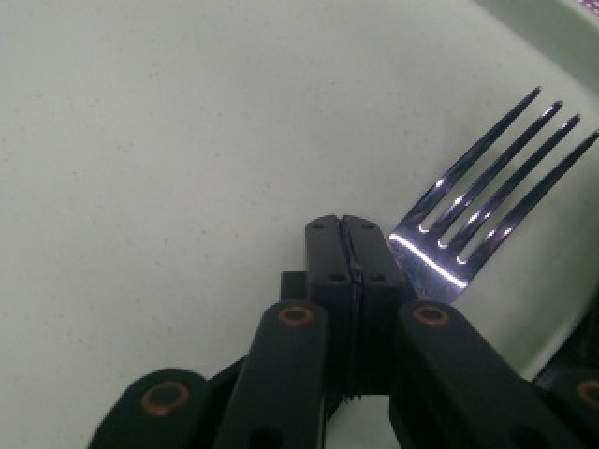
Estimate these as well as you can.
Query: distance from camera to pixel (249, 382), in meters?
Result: 0.054 meters
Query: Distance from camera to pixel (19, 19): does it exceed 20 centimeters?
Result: nope
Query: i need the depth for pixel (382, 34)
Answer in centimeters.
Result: 11.8 centimeters
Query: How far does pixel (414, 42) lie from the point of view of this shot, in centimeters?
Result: 11.7 centimeters
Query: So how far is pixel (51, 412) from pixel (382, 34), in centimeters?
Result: 14.4 centimeters
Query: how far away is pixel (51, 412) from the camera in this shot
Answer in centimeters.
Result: 11.5 centimeters
